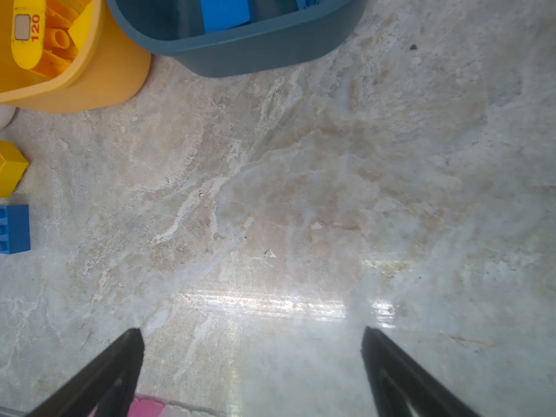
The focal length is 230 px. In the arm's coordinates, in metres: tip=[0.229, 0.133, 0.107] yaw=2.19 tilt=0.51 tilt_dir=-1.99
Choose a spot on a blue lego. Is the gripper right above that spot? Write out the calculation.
Blue lego: at (7, 228)
Where the gripper would land: (283, 271)
Error right in the image ≈ -0.282 m
Error up in the image ≈ 0.029 m
Image right, in the arm's axes = (cos(yaw), sin(yaw)) = (cos(2.19), sin(2.19)) = (-0.580, 0.814)
Image up, in the arm's axes = (-sin(yaw), cos(yaw)) = (-0.814, -0.580)
Move = error right * image right + error up * image up = -0.282 * (-0.580, 0.814) + 0.029 * (-0.814, -0.580) = (0.140, -0.246) m
Goal = tip + move = (0.229, 0.133) + (0.140, -0.246) = (0.369, -0.113) m
Distance to move = sqrt(0.140^2 + (-0.246)^2) = 0.283 m
Lined up (within 0.02 m)? 0.283 >= 0.02, so no
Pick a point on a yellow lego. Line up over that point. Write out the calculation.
Yellow lego: at (0, 167)
Where the gripper would land: (283, 271)
Error right in the image ≈ -0.281 m
Error up in the image ≈ 0.086 m
Image right, in the arm's axes = (cos(yaw), sin(yaw)) = (cos(2.19), sin(2.19)) = (-0.580, 0.814)
Image up, in the arm's axes = (-sin(yaw), cos(yaw)) = (-0.814, -0.580)
Move = error right * image right + error up * image up = -0.281 * (-0.580, 0.814) + 0.086 * (-0.814, -0.580) = (0.093, -0.279) m
Goal = tip + move = (0.229, 0.133) + (0.093, -0.279) = (0.322, -0.146) m
Distance to move = sqrt(0.093^2 + (-0.279)^2) = 0.294 m
Already lined up (within 0.02 m)? 0.294 >= 0.02, so no
